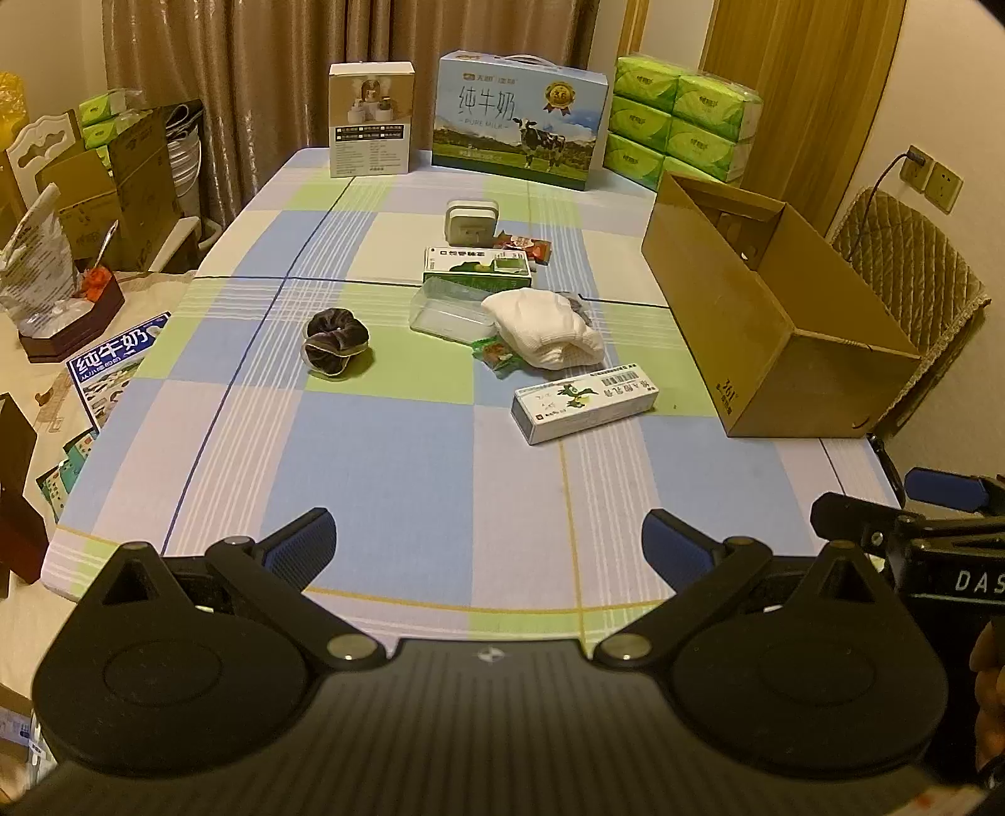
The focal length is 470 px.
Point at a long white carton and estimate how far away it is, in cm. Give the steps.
Position in the image: (585, 402)
Edges: (577, 375), (592, 428)
Size in the image = √((592 - 577)² + (428 - 375)²) = 55 px
Real size ≈ 4.6 cm
Depth = focal length × real size / size in the image = 470 × 4.6 / 55 = 39.3 cm
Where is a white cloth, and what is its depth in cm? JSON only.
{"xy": [545, 328], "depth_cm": 40.0}
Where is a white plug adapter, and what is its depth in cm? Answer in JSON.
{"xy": [473, 220], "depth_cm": 52.7}
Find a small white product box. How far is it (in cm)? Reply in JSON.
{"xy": [372, 120], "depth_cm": 61.9}
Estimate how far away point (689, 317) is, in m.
0.480
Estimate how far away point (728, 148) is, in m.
0.631
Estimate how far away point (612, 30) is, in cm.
100.6
